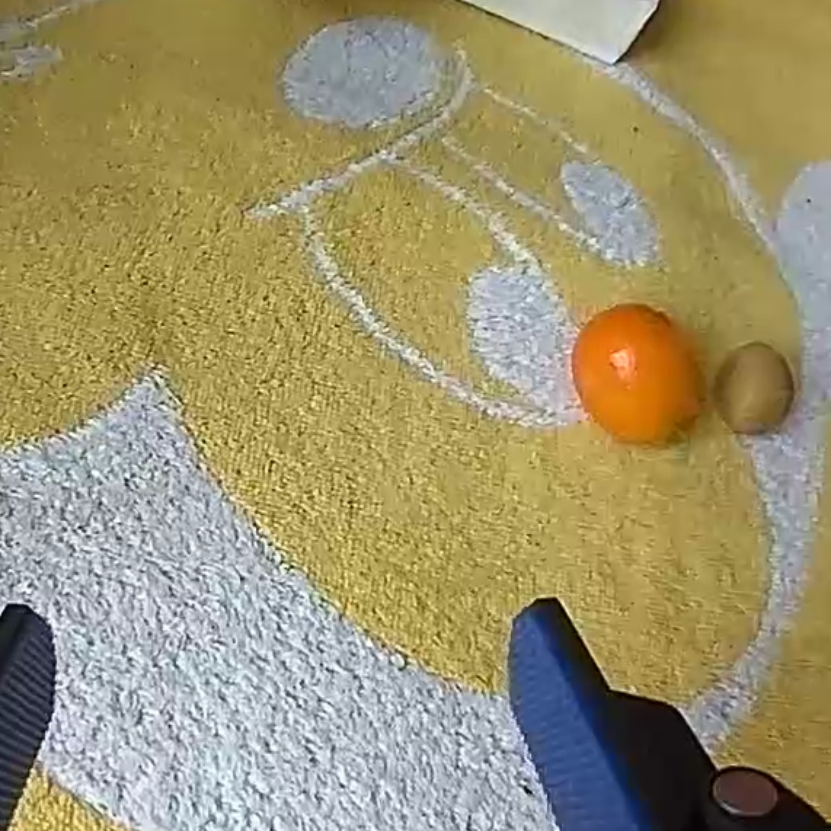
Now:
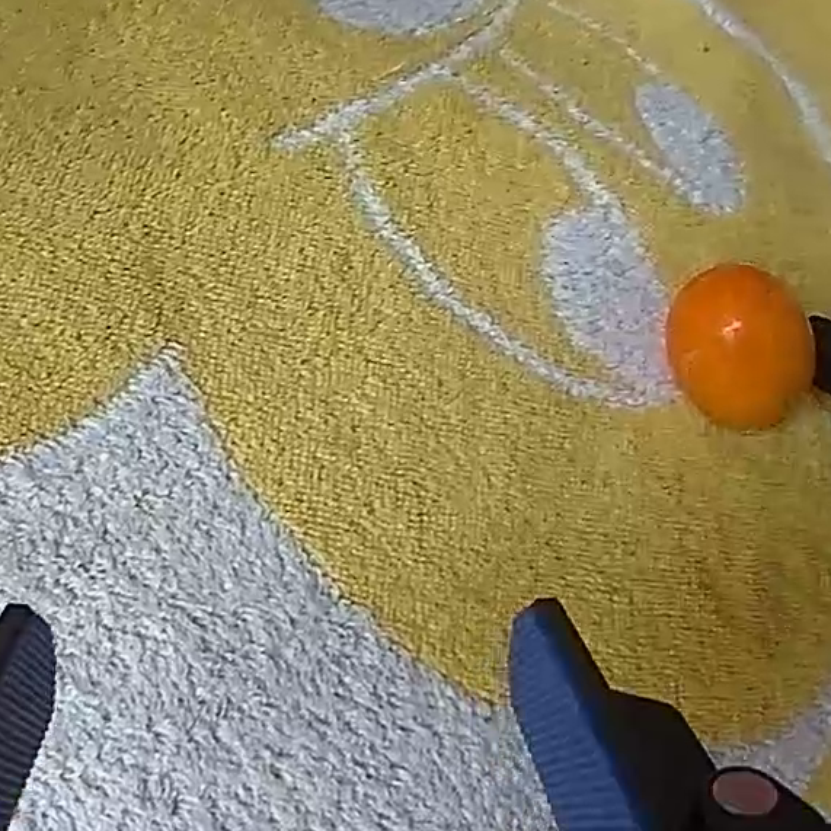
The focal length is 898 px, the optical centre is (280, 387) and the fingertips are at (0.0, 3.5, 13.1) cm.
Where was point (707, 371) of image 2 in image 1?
[601, 392]
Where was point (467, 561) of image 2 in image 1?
[389, 540]
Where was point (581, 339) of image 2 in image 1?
[497, 370]
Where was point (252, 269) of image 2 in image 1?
[226, 311]
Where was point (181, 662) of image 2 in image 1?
[152, 604]
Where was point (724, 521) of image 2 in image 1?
[625, 523]
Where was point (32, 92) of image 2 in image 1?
[61, 173]
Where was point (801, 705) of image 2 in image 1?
[701, 686]
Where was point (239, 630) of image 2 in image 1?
[199, 583]
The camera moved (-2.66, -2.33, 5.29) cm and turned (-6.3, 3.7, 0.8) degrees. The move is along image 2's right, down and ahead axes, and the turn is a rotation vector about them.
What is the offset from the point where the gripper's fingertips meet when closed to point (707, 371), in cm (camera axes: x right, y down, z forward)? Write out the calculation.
Same point in image 1: (601, 392)
Lens distortion: too large to triangulate
Estimated depth ≈ 19.9 cm
Right of the camera ≈ 10.3 cm
Down from the camera ≈ -0.4 cm
Offset = (right, down, depth) - fingertips = (10.3, -0.4, 19.9) - (0.0, 3.5, 13.1) = (10.3, -3.9, 6.8) cm
Would closing now pinch that exact spot? no
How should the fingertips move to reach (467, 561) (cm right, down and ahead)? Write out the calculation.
Same point in image 1: (389, 540)
Lens distortion: small
With the camera's turn undone = (389, 540) rotated by (6.3, -3.7, -0.8) degrees = (331, 438)
Shift in x = 331 - 467 = -136 px
Pixels from centre = 331 - 280 = 51 px
Depth = (focal length * move right - pixels from centre * move ahead) / shift = (898 * (-2.66) - 51 * 5.29) / (-136) = (-2388.68 - 269.79) / (-136) = -2658.47 / (-136) = 19.5 cm
Right of the camera ≈ 4.2 cm
Down from the camera ≈ 3.9 cm
Offset = (right, down, depth) - fingertips = (4.2, 3.9, 19.5) - (0.0, 3.5, 13.1) = (4.2, 0.4, 6.4) cm
Would closing now pinch that exact spot? no
